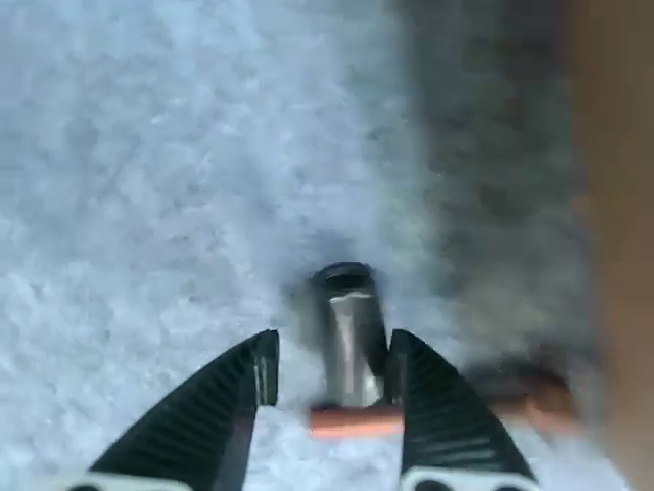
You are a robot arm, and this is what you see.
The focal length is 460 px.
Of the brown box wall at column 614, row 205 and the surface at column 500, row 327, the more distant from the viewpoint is the surface at column 500, row 327.
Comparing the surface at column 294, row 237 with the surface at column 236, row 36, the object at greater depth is the surface at column 294, row 237.
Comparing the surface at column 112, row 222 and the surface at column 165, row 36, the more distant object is the surface at column 112, row 222.
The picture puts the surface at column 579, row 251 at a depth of 117 mm.
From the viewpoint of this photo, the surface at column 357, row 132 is 107 mm away.
